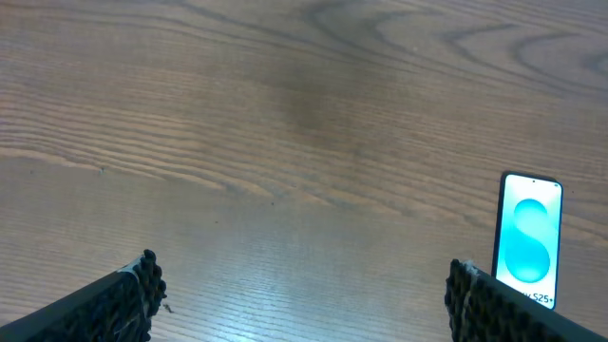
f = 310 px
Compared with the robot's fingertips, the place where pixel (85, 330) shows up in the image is lower.
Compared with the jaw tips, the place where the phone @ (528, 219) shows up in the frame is higher.
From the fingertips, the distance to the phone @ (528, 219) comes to 39.8 centimeters.
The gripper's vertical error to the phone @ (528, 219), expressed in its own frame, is 14.9 centimeters down.
